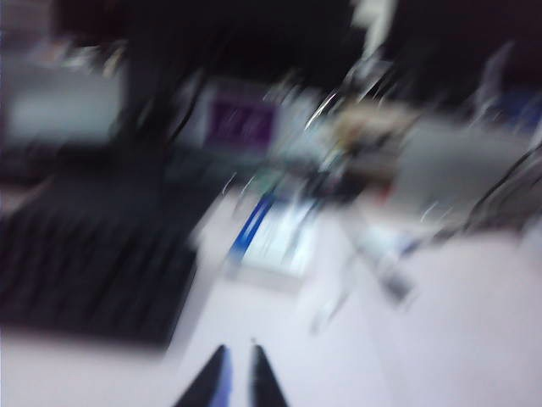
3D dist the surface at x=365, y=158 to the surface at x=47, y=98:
0.562 m
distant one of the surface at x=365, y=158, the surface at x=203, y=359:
the surface at x=365, y=158
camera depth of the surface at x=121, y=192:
0.589 m
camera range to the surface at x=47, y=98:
0.633 m
